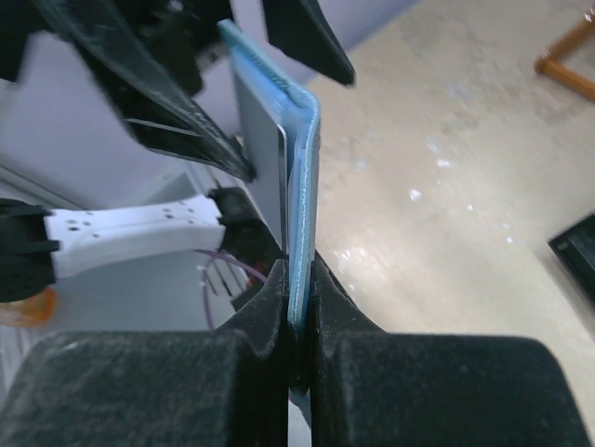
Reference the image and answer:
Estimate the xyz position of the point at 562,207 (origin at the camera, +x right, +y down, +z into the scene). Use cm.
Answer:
(36.5, -3.0, 50.8)

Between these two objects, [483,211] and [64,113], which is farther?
[64,113]

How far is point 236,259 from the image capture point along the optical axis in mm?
555

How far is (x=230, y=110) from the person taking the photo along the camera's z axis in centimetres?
73.7

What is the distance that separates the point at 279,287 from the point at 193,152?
13.3 cm

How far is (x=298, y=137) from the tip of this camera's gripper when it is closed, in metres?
0.052

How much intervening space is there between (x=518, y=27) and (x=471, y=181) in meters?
0.318

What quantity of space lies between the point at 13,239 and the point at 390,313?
0.459 m

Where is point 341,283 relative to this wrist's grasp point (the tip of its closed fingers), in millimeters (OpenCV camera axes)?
(60, 70, 420)

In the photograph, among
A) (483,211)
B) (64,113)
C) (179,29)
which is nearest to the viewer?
(179,29)

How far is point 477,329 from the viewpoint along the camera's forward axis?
1.591 ft

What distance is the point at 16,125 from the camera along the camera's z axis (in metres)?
0.556

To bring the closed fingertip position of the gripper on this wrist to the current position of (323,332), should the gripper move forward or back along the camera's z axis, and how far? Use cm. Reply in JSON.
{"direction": "back", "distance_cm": 7.2}

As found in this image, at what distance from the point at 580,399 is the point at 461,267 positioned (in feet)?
0.656

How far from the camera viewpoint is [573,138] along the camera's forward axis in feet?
1.768

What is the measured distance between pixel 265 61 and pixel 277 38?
0.114m

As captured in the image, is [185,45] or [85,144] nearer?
[185,45]

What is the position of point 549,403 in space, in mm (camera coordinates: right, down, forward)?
(21, 15, 30)

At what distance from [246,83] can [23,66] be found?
173 millimetres

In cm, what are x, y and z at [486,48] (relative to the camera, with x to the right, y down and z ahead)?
(32.7, -32.1, 64.5)

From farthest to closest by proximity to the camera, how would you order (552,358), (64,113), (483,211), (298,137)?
(64,113), (483,211), (298,137), (552,358)

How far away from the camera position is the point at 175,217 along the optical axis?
45.5cm

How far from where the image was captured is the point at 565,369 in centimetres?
43.9

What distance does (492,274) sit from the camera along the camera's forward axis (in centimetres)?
50.5

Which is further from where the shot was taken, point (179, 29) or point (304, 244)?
point (179, 29)

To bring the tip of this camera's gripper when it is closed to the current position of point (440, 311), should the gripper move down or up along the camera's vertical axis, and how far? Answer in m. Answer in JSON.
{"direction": "down", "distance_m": 0.100}

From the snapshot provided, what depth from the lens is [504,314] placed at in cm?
48.2
